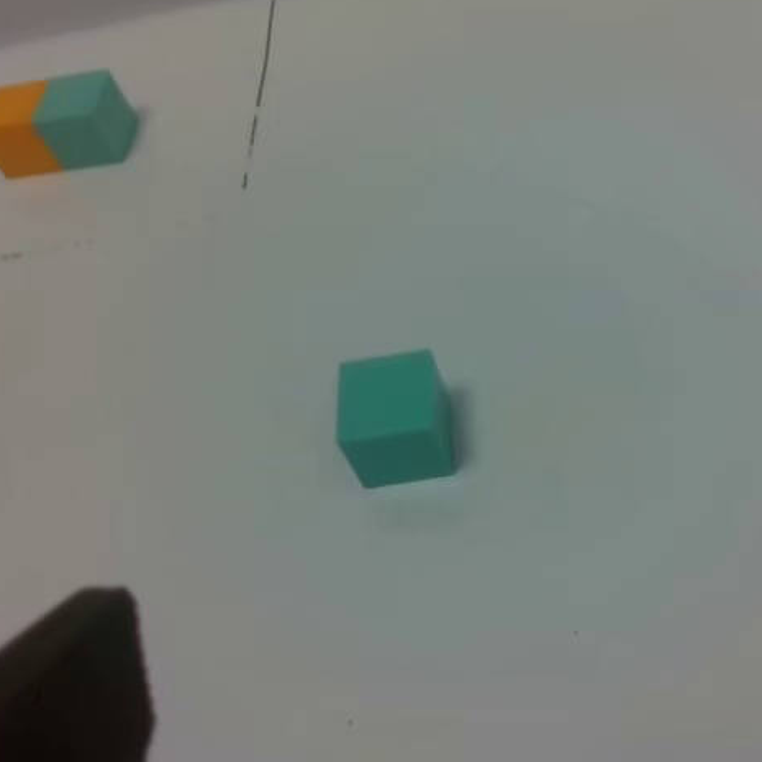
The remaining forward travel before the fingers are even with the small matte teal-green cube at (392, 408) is 26.9 cm.
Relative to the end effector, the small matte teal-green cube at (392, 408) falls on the left.
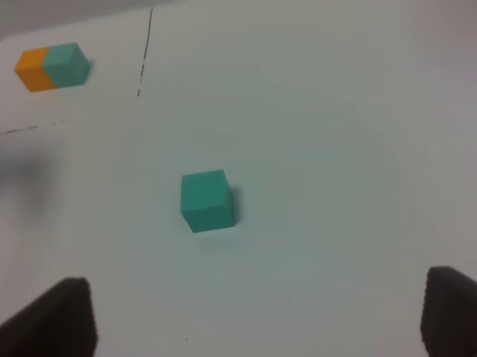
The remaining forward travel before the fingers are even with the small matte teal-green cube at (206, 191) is 27.4 cm.
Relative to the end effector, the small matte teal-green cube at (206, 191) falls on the left.
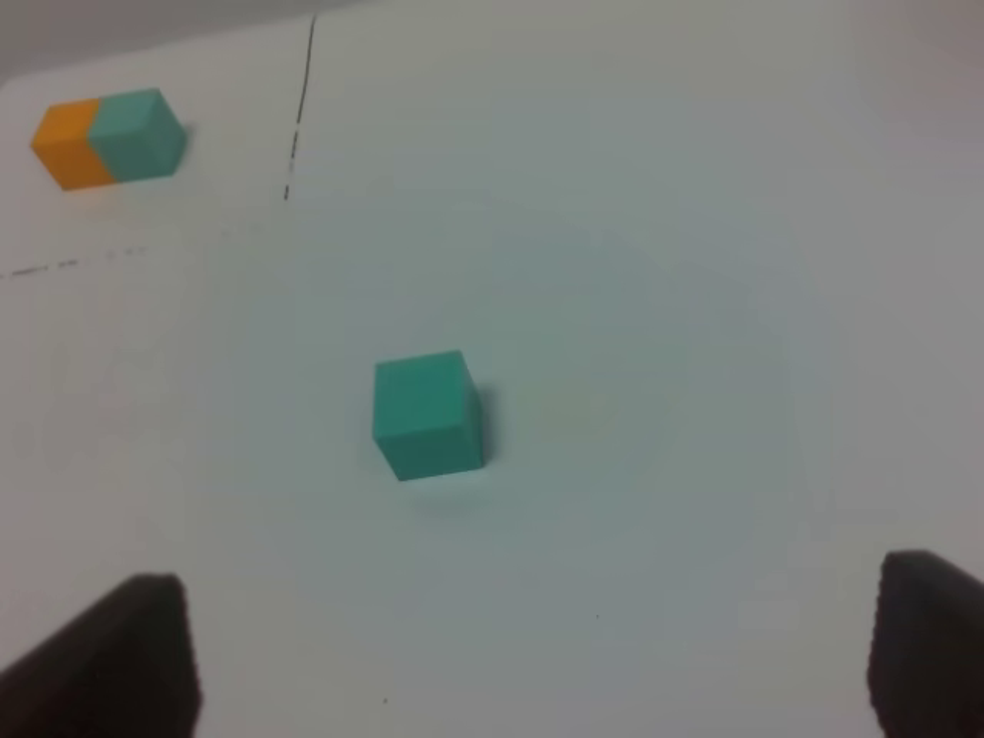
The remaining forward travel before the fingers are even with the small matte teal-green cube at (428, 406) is 26.9 cm.
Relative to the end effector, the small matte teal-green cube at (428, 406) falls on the left.
